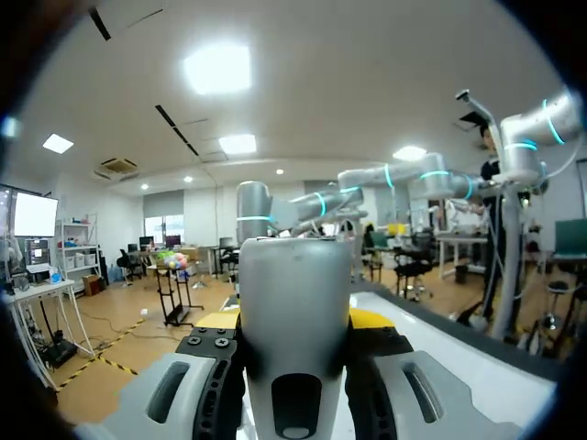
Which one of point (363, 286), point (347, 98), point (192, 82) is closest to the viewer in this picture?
point (363, 286)

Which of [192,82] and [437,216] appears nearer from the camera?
[192,82]

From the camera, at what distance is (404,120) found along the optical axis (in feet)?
7.972

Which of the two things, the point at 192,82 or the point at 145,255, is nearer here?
the point at 192,82

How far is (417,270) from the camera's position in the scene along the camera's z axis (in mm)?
2158

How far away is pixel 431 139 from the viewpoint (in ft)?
9.657

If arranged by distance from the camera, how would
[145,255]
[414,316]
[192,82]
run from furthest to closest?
[145,255] → [192,82] → [414,316]

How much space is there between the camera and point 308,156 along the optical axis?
4066mm

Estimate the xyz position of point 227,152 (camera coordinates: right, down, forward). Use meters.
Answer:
(-1.396, -1.457, 3.439)

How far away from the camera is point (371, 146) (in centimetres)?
355.3

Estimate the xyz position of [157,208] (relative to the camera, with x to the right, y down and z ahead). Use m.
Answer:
(-4.205, -0.545, 4.681)

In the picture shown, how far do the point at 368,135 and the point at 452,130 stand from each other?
169.7cm

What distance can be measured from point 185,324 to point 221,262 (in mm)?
2403

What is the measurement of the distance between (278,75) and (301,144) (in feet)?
6.238

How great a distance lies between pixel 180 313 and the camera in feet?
6.743

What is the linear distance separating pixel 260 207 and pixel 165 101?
2194 mm

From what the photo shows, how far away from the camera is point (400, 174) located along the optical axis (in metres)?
0.691

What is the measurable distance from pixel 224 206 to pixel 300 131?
3.138 meters

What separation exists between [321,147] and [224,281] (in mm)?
3656

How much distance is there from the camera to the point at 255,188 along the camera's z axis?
56.3cm

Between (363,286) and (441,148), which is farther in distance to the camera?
(441,148)

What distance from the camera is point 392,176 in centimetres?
71.4

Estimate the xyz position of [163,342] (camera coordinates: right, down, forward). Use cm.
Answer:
(-138.3, 119.1, 137.3)
